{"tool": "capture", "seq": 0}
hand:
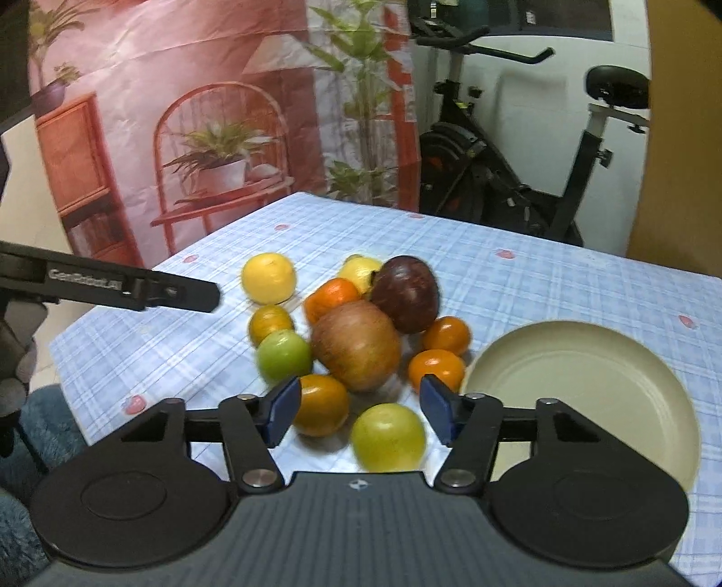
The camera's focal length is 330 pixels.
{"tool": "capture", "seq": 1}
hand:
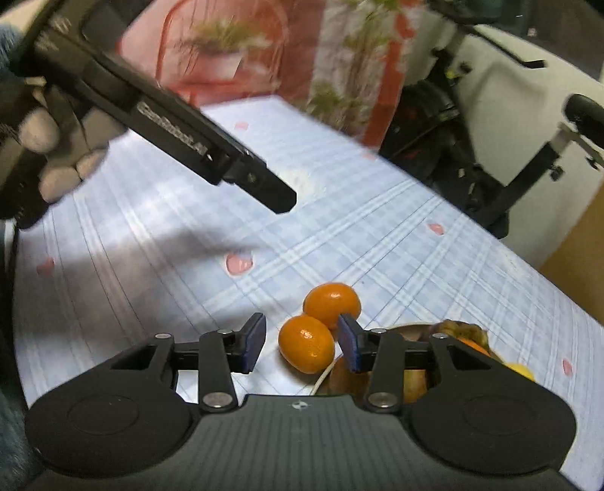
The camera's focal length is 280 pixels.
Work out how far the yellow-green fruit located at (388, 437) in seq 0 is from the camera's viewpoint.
17.6 cm
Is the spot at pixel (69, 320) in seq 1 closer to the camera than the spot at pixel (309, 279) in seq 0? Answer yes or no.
yes
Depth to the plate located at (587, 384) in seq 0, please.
22.2 cm
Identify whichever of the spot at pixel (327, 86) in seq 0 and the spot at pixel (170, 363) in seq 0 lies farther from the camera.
the spot at pixel (327, 86) in seq 0
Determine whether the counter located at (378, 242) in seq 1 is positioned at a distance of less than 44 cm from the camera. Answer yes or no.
yes
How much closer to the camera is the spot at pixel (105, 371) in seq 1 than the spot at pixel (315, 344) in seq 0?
17.6 cm
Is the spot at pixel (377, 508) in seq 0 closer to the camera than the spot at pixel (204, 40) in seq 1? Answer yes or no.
yes
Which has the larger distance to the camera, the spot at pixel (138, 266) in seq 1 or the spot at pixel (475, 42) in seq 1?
the spot at pixel (475, 42) in seq 1
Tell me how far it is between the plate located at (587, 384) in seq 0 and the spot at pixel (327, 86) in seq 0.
105.6 cm
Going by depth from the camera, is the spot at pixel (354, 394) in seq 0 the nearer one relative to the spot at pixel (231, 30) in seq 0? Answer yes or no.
yes
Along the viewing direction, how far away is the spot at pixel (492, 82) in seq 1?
88.9 cm
